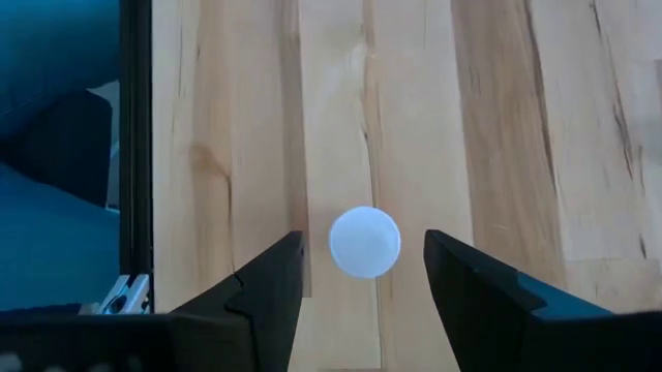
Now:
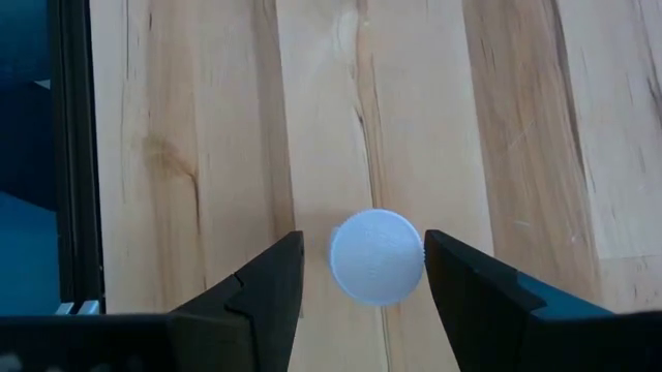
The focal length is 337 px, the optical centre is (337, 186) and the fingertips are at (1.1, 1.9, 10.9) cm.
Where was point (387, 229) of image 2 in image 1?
[373, 223]
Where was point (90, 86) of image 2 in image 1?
[149, 105]
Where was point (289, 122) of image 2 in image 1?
[306, 134]
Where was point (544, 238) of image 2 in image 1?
[519, 240]
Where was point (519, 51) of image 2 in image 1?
[502, 81]
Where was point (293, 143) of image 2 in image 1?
[309, 151]
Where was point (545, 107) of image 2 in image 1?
[523, 130]
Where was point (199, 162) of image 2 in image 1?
[232, 166]
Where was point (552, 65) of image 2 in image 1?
[530, 94]
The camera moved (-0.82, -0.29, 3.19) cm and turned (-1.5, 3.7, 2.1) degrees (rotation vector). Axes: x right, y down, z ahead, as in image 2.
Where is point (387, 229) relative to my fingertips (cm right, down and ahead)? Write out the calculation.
Same point in image 1: (373, 223)
Lens distortion: small
Corrected for the turn = (373, 223) rotated by (1.5, -3.7, -2.1) degrees = (352, 213)
Shift in x = 352 − 387 = -35 px
Pixels from centre = 352 − 337 = 15 px
Depth = (focal length × move right − pixels from centre × move ahead) ÷ shift = (337 × (-0.82) − 15 × 3.19) ÷ (-35) = (-276.34 − 47.85) ÷ (-35) = -324.19 ÷ (-35) = 9.3 cm
Right of the camera = (x − centre x) × depth ÷ focal length = (387 − 337) × 9.3 ÷ 337 = 1.4 cm
Down from the camera = (y − centre y) × depth ÷ focal length = (229 − 186) × 9.3 ÷ 337 = 1.2 cm
From the fingertips = (right, down, depth) − fingertips = (1.4, 1.2, 9.3) − (1.1, 1.9, 10.9) = (0.3, -0.7, -1.6) cm
Between the fingers? maybe
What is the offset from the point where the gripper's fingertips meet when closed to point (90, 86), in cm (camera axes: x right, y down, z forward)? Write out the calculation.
Same point in image 1: (149, 105)
Lens distortion: small
Corrected for the turn = (149, 105) rotated by (1.5, -3.7, -2.1) degrees = (115, 100)
Shift in x = 115 − 90 = 25 px
Pixels from centre = 115 − 337 = -222 px
Depth = (focal length × move right − pixels from centre × move ahead) ÷ shift = (337 × (-0.82) − (-222) × 3.19) ÷ 25 = (-276.34 − (-708.18)) ÷ 25 = 431.84 ÷ 25 = 17.3 cm
Right of the camera ≈ -12.9 cm
Down from the camera ≈ -5.2 cm
From the fingertips = (right, down, depth) − fingertips = (-12.9, -5.2, 17.3) − (1.1, 1.9, 10.9) = (-14.0, -7.1, 6.4) cm
Between the fingers? no
